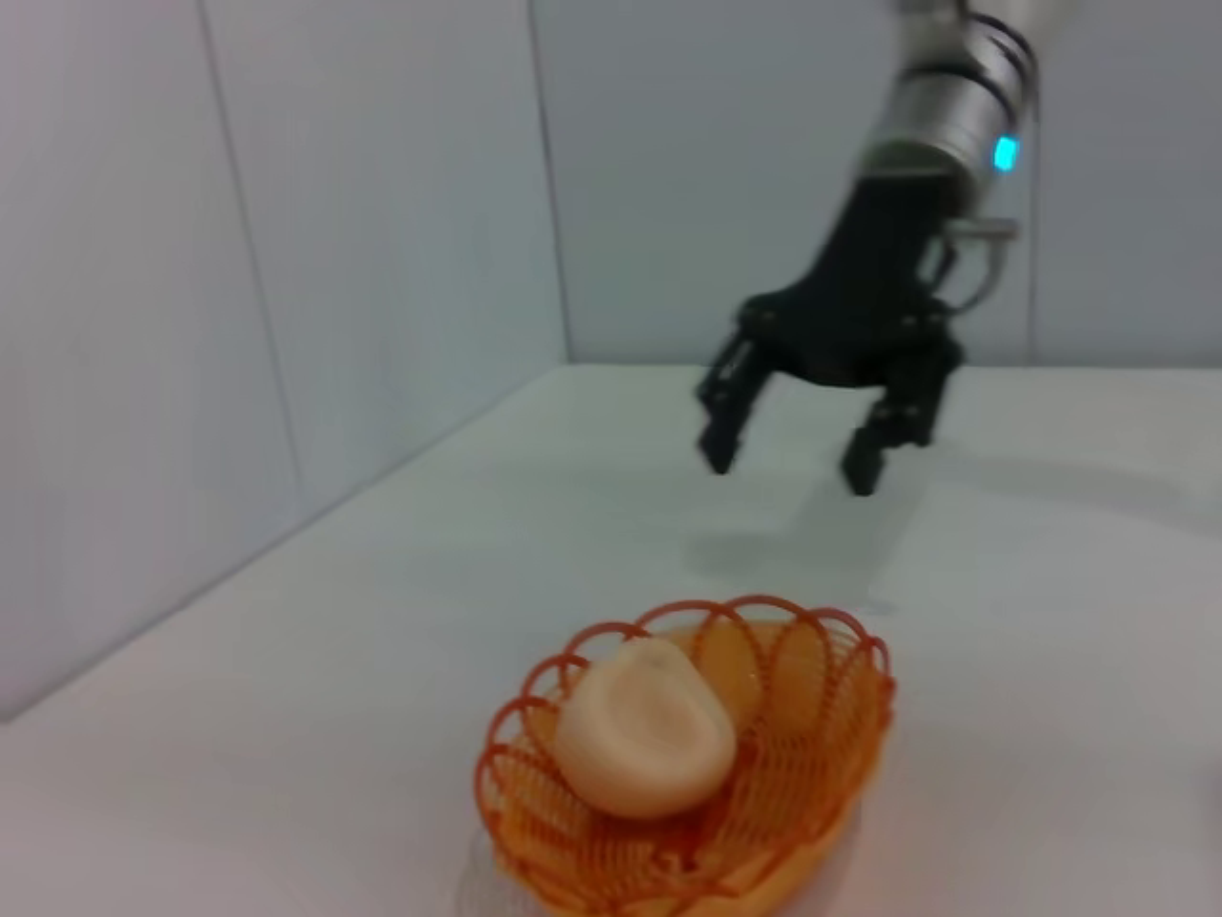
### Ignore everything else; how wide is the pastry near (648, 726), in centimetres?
6.0 cm.

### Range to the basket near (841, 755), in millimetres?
407 mm.

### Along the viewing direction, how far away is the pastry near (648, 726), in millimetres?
398 mm.

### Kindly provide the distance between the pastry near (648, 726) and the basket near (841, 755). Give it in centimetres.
6.9 cm.

